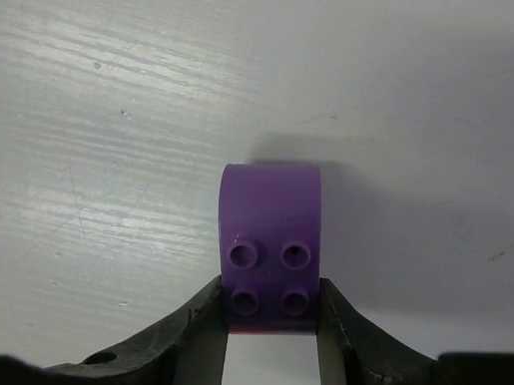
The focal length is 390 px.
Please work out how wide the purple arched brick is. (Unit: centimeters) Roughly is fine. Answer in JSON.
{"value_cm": 3}

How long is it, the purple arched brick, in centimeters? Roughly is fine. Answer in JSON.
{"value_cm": 6}

